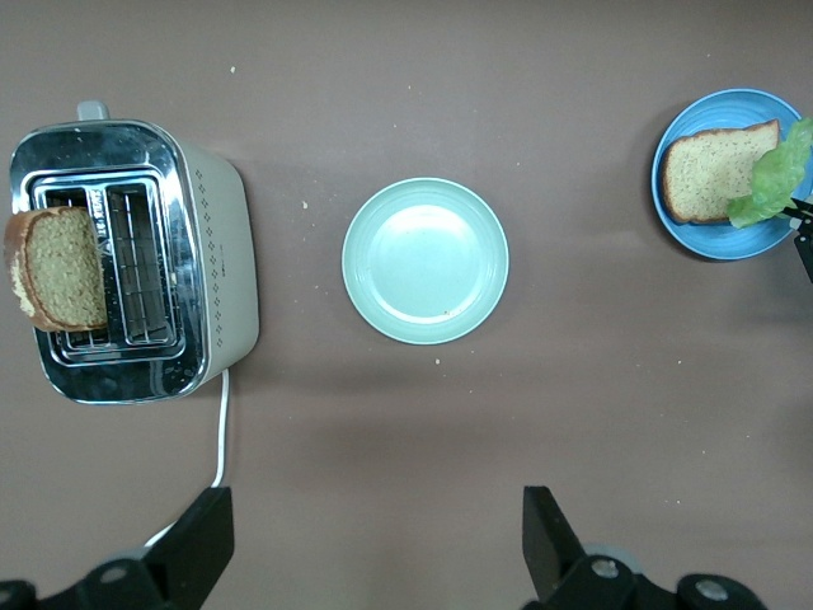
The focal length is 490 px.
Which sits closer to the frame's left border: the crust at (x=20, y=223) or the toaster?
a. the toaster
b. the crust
b.
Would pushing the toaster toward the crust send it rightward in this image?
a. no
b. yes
a.
